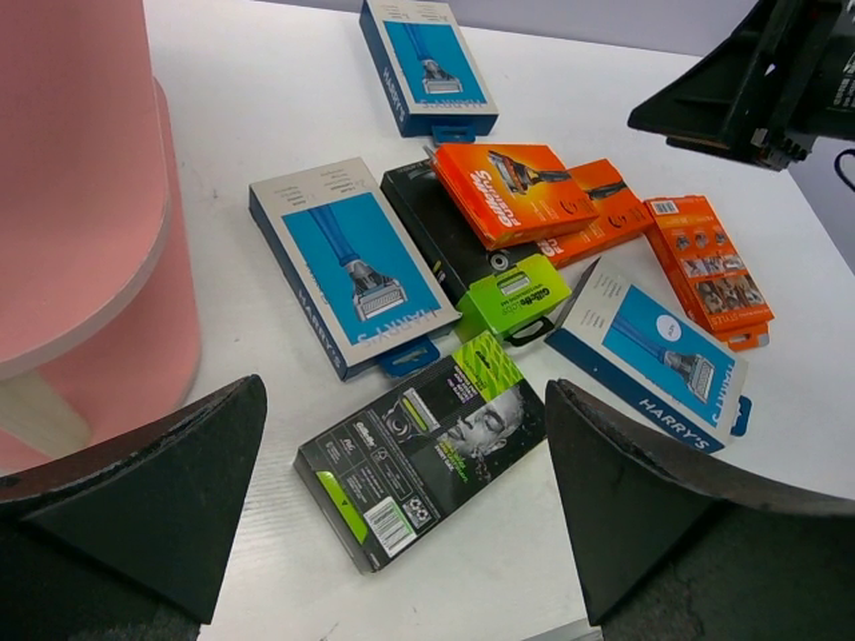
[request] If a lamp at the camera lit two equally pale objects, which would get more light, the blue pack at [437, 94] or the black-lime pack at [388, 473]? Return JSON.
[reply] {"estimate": "the black-lime pack"}
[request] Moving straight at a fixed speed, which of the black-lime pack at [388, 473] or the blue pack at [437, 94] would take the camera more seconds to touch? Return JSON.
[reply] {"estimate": "the blue pack"}
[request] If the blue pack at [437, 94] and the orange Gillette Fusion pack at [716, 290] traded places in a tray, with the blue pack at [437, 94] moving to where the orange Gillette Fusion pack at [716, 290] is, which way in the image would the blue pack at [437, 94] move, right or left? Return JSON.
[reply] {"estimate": "right"}
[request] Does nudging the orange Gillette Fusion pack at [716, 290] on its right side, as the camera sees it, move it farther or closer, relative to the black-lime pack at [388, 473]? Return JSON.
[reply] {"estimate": "closer"}
